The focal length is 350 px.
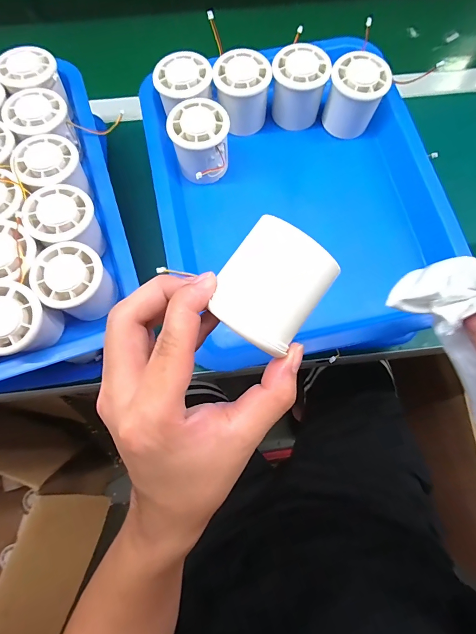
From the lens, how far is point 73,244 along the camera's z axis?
286mm

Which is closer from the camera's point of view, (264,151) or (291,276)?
(291,276)

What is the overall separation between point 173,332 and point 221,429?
0.056 m

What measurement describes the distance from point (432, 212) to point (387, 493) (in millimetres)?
375

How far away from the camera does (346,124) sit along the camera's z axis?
35.7 centimetres

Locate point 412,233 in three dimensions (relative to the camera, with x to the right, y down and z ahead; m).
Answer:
(0.173, -0.083, 0.343)

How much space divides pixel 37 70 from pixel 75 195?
146mm

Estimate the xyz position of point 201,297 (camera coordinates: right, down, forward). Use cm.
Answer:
(-1.7, -0.9, 16.5)

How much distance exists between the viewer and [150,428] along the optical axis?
15.4cm

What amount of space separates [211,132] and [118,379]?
0.249 m

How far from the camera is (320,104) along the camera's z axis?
1.219 ft

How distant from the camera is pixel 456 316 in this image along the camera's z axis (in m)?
0.192

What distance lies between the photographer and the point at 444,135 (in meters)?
0.492

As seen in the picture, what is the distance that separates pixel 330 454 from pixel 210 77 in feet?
1.625

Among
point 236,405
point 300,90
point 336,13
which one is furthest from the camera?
point 336,13

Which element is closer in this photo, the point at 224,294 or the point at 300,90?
the point at 224,294

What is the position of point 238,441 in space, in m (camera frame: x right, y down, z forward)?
(0.000, 0.064, 0.176)

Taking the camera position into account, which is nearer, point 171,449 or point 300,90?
point 171,449

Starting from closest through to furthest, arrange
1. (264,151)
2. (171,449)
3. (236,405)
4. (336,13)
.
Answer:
(171,449) < (236,405) < (264,151) < (336,13)

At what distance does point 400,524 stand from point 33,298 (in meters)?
0.497

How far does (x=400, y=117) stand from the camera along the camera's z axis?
349 mm

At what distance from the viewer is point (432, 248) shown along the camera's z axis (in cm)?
32.7

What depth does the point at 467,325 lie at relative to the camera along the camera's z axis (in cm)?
20.1
